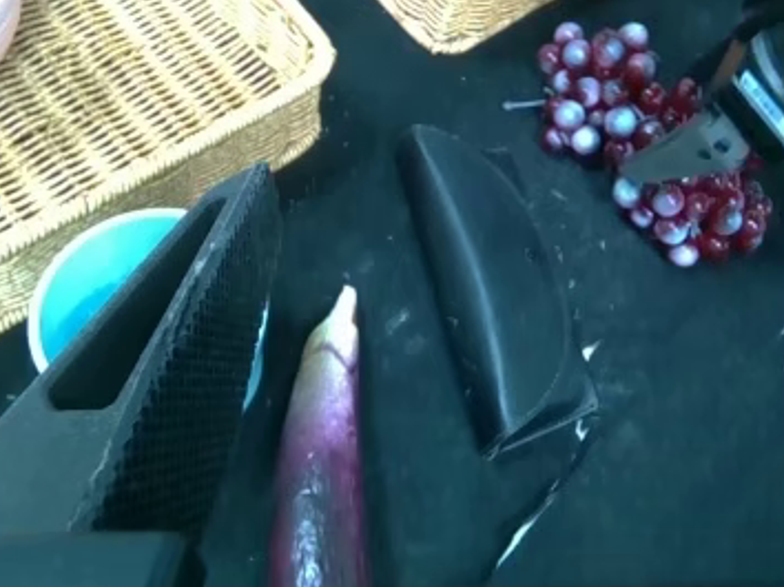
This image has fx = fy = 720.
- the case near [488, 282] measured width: 0.066 meters.
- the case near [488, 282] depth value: 0.361 meters.
